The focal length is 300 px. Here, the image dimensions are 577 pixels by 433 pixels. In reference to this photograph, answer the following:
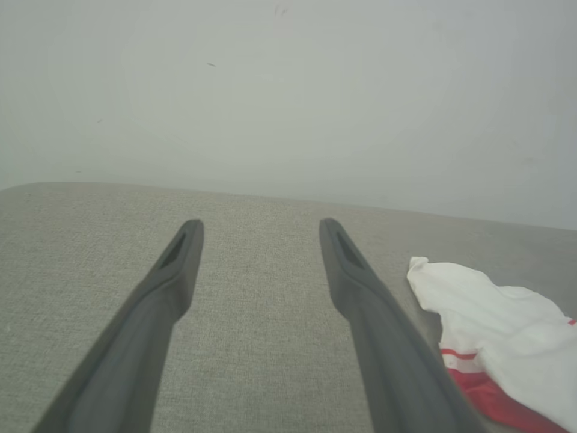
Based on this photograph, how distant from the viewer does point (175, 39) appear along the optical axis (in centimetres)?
45.5

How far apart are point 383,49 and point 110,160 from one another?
21.18 inches

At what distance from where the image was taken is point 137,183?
1.900 feet

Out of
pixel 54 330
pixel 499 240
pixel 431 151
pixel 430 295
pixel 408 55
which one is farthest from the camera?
pixel 431 151

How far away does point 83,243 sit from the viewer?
0.937ft

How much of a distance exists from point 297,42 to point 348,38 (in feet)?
0.273

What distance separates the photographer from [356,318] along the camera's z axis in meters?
0.076

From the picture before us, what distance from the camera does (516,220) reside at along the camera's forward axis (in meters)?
0.676

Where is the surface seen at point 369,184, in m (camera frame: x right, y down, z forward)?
(0.164, -0.065, 0.610)

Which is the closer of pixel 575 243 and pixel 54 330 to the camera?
pixel 54 330

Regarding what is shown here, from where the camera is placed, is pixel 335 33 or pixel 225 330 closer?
pixel 225 330

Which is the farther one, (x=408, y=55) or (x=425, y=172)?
(x=425, y=172)

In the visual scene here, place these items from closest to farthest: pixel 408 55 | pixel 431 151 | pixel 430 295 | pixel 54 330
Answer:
1. pixel 54 330
2. pixel 430 295
3. pixel 408 55
4. pixel 431 151

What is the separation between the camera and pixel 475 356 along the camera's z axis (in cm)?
23.2

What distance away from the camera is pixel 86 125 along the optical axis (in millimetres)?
515

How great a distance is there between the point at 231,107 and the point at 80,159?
0.319 metres

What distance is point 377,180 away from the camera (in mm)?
606

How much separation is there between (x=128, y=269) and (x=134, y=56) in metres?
0.391

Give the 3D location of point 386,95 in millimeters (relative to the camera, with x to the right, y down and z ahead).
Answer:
(172, -214, 521)

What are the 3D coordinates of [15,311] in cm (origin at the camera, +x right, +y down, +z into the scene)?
(-21.0, 7.4, 20.9)

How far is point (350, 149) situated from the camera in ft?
1.863

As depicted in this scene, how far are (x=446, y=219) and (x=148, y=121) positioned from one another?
52.9 centimetres

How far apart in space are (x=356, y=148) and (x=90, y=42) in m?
0.496
